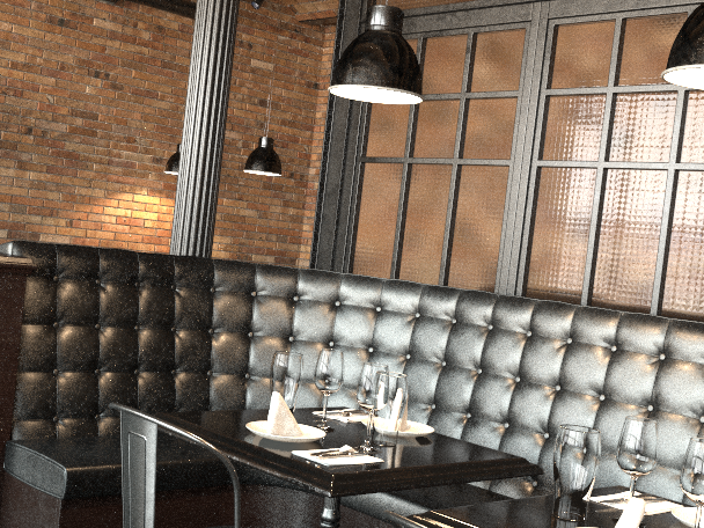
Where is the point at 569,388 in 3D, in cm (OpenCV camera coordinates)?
(76, 44, 365)

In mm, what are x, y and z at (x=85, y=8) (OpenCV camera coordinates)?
(-2259, -2161, 8631)

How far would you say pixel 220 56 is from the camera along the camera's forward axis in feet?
15.6

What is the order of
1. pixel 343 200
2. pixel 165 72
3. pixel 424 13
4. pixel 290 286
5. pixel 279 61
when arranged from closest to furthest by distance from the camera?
pixel 290 286
pixel 424 13
pixel 343 200
pixel 165 72
pixel 279 61

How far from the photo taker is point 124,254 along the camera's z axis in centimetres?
404

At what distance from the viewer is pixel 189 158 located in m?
4.77

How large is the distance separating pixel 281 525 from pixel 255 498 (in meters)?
0.14

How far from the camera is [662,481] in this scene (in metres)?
3.32

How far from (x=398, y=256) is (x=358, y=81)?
2071mm

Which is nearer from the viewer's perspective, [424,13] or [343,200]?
[424,13]

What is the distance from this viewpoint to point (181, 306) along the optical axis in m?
4.18

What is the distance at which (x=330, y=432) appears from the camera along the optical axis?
3.10 m

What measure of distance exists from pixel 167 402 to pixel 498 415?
131 centimetres

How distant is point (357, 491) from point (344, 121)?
306cm

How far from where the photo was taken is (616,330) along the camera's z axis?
11.8 feet

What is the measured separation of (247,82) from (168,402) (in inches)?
246

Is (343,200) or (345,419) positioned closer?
(345,419)

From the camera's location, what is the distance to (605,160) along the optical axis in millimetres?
4179

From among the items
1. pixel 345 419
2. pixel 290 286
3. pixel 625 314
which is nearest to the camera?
pixel 345 419

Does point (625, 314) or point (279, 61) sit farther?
point (279, 61)

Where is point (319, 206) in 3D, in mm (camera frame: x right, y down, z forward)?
(-173, -299, 5364)

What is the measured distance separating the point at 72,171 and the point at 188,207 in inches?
168

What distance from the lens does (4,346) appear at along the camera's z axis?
356 centimetres
